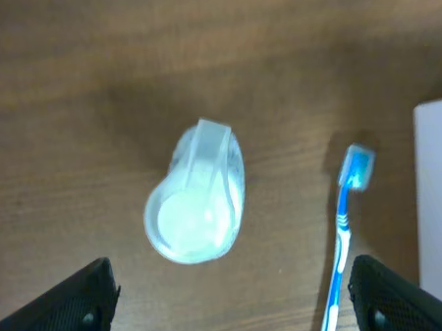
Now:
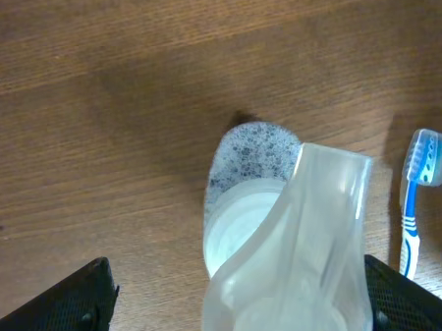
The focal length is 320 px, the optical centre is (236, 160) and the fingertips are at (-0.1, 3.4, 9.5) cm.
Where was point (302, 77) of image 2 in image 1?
[262, 101]
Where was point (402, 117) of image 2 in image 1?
[338, 136]
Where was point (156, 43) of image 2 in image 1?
[153, 70]
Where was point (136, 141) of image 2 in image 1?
[131, 143]
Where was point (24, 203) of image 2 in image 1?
[39, 185]
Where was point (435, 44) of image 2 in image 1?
[365, 83]
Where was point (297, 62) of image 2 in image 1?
[258, 89]
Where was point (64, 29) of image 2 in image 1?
[83, 56]
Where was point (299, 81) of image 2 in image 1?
[259, 104]
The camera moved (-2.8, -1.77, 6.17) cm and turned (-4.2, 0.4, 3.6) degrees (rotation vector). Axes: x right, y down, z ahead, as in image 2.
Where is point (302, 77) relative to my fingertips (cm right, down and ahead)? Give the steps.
Same point in image 1: (262, 101)
Lens distortion: small
With the camera's turn undone = (262, 101) rotated by (4.2, -0.4, -3.6) degrees = (256, 75)
Disparity in x = 256 − 302 = -46 px
Pixels from centre = 256 − 236 = 20 px
Depth = (focal length × move right − pixels from centre × move ahead) / disparity = (320 × (-2.8) − 20 × 6.17) / (-46) = (-896 − 123.4) / (-46) = -1019.4 / (-46) = 22.2 cm
Right of the camera = (x − centre x) × depth / focal length = (302 − 236) × 22.2 / 320 = 4.6 cm
Down from the camera = (y − centre y) × depth / focal length = (77 − 160) × 22.2 / 320 = -5.8 cm
Offset = (right, down, depth) − fingertips = (4.6, -5.8, 22.2) − (-0.1, 3.4, 9.5) = (4.7, -9.2, 12.7) cm
Between the fingers? no
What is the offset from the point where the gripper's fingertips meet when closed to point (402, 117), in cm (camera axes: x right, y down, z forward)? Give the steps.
Same point in image 1: (338, 136)
Lens distortion: small
With the camera's turn undone = (338, 136) rotated by (4.2, -0.4, -3.6) degrees = (334, 106)
Disparity in x = 334 − 402 = -68 px
Pixels from centre = 334 − 236 = 98 px
Depth = (focal length × move right − pixels from centre × move ahead) / disparity = (320 × (-2.8) − 98 × 6.17) / (-68) = (-896 − 604.66) / (-68) = -1500.66 / (-68) = 22.1 cm
Right of the camera = (x − centre x) × depth / focal length = (402 − 236) × 22.1 / 320 = 11.5 cm
Down from the camera = (y − centre y) × depth / focal length = (117 − 160) × 22.1 / 320 = -3.0 cm
Offset = (right, down, depth) − fingertips = (11.5, -3.0, 22.1) − (-0.1, 3.4, 9.5) = (11.6, -6.4, 12.6) cm
Between the fingers? no
